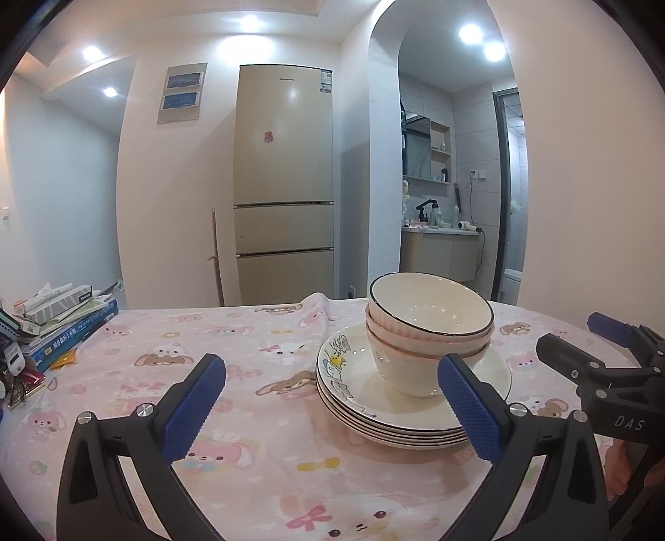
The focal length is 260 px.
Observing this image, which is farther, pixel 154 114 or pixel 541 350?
pixel 154 114

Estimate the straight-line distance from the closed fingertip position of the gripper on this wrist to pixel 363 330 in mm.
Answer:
192

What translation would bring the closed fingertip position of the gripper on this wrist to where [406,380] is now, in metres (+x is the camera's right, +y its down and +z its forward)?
(0.061, 0.048, 0.064)

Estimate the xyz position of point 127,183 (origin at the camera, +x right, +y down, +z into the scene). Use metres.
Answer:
(-1.419, -0.674, 1.243)

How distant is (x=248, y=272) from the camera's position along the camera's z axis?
1242 mm

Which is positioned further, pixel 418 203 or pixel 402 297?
pixel 418 203

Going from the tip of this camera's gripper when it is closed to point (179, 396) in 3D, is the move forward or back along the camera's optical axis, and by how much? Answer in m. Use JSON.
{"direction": "back", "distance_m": 0.062}

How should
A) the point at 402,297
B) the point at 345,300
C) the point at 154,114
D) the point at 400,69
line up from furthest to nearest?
the point at 400,69 → the point at 154,114 → the point at 345,300 → the point at 402,297

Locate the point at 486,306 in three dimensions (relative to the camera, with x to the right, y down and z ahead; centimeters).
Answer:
(14.3, 2.4, 20.6)

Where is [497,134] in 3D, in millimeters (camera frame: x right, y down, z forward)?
(1421, -1260, 1585)

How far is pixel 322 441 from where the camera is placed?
192 mm

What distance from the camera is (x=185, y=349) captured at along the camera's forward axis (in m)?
0.33

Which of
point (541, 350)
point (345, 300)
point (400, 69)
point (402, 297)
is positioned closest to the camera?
point (541, 350)

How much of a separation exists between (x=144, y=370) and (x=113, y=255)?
3572 millimetres

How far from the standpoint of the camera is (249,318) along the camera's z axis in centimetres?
45.6

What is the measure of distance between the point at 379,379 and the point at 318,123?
1.31m

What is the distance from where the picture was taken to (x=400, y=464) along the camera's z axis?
0.16 metres

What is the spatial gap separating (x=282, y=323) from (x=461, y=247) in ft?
5.81

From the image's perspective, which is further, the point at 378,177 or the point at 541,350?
the point at 378,177

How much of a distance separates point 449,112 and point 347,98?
1.20 metres

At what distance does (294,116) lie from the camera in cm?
111.1

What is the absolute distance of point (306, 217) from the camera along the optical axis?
1.28 meters

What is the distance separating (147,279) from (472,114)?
307.5 cm

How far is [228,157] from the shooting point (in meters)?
1.47

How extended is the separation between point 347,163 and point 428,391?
1.74 m

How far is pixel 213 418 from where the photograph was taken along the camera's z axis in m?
0.21

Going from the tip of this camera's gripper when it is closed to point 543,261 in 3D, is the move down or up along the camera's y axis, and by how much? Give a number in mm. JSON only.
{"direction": "up", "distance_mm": 89}
